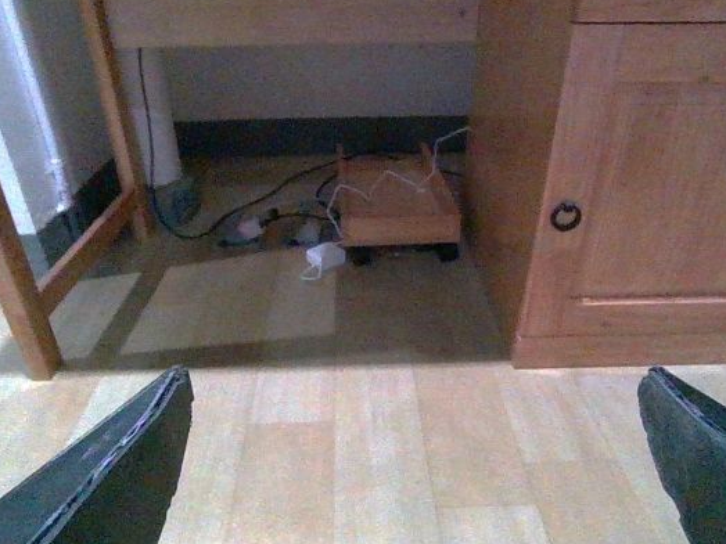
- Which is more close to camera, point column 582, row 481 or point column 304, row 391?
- Point column 582, row 481, by the look of it.
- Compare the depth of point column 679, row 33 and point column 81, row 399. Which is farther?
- Looks like point column 81, row 399.
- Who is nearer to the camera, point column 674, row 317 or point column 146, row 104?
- Point column 674, row 317 is closest.
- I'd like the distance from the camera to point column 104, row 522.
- Approximately 7.3cm.
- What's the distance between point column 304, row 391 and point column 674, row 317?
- About 59.8cm, straight-line.
